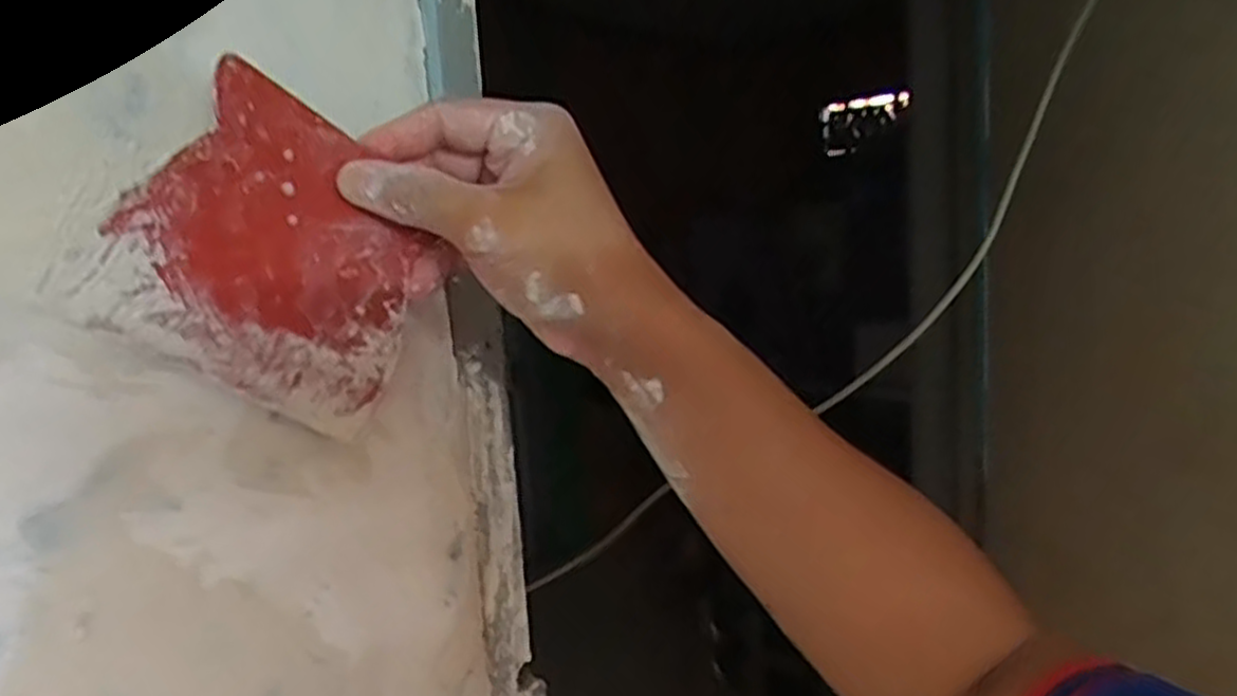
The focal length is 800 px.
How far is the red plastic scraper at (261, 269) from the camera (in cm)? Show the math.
Edge pixels: (123, 192), (391, 371)
True size ~ 12.5 cm
Size in the image = sqrt((391 - 123)**2 + (371 - 192)**2) = 322 px
Depth = focal length * true size / size in the image = 800 * 12.5 / 322 = 31.1 cm
